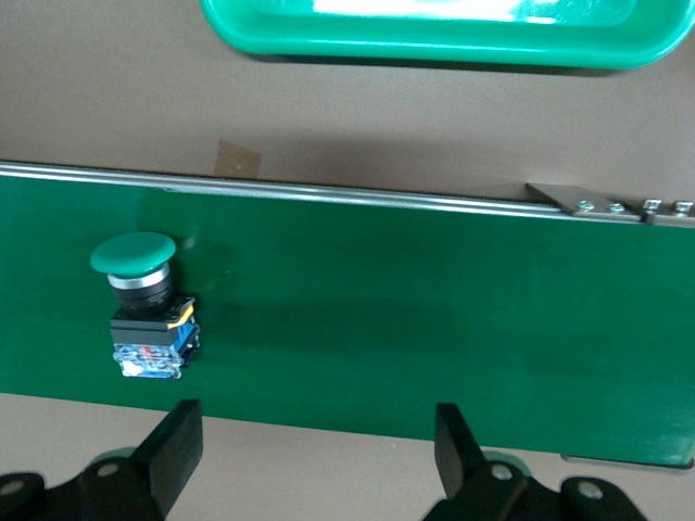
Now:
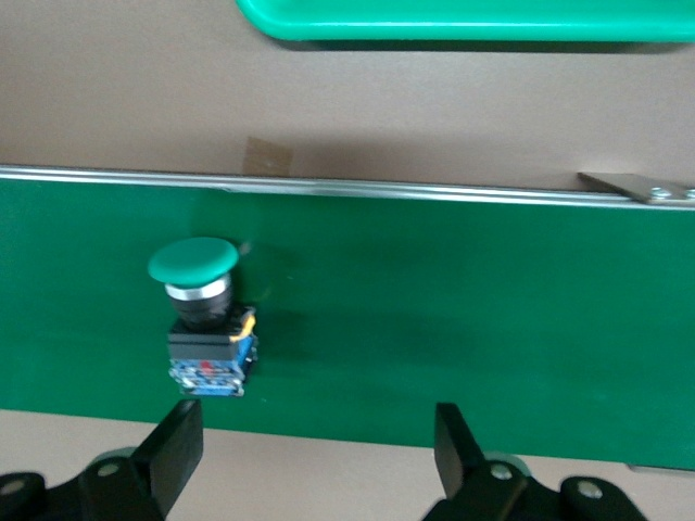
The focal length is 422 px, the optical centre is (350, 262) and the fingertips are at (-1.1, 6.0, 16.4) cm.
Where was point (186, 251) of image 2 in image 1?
[125, 244]
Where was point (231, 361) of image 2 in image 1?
[169, 347]
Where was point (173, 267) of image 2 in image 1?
[112, 259]
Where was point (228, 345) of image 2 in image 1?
[165, 332]
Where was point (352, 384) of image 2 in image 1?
[299, 373]
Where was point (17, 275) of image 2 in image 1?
out of view
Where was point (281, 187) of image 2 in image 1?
[224, 189]
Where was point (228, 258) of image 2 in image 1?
[165, 252]
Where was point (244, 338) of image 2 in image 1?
[182, 325]
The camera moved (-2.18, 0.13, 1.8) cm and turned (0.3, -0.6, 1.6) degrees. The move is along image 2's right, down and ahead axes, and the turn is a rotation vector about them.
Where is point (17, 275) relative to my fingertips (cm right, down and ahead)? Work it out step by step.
Same point in image 1: out of view, so can't triangulate
Estimated depth ~ 22.2 cm
Right of the camera ~ -17.7 cm
Down from the camera ~ 0.7 cm
Offset = (right, down, depth) - fingertips = (-17.7, 0.7, 22.2) - (-1.1, 6.0, 16.4) = (-16.6, -5.3, 5.8) cm
Would the fingertips close on that exact spot? no
